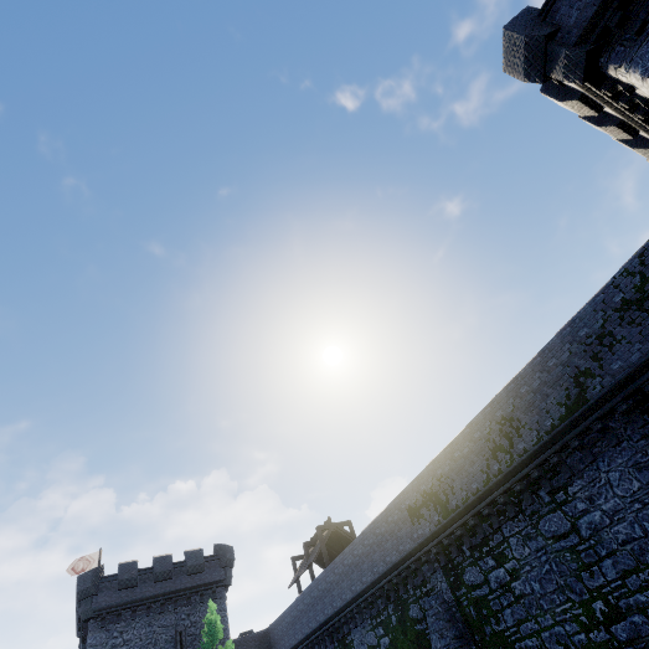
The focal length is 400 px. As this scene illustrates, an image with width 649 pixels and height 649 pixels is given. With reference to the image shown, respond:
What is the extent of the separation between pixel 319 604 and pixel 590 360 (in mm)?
24757

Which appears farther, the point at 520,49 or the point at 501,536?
the point at 501,536

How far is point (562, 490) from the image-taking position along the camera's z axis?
43.6 feet

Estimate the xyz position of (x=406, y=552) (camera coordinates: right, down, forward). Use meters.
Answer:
(4.18, 11.52, 19.33)

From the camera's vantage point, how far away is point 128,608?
30685 millimetres

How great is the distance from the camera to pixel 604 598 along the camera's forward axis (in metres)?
11.8

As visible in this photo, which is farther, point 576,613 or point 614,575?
point 576,613

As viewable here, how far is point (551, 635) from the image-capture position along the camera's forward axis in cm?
1310

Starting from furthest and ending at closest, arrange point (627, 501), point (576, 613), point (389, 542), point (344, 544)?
1. point (344, 544)
2. point (389, 542)
3. point (576, 613)
4. point (627, 501)

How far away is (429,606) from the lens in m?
17.7

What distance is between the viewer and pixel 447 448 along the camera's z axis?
17.7 m

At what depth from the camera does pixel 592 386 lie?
40.5 feet

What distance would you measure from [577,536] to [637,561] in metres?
1.77

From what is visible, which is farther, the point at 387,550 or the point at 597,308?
the point at 387,550

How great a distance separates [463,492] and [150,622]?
28646mm

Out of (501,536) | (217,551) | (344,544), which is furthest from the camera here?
(217,551)

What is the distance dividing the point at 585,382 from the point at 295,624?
95.4 feet

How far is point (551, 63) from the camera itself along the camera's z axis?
11.7 m

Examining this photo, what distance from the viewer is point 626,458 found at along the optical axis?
38.3ft

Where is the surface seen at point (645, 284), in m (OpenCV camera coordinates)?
(9.59, -1.17, 11.32)

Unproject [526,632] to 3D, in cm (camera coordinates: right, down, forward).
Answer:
(757, 1147, 1391)

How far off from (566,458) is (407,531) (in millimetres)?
9495

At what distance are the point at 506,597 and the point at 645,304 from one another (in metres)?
12.1
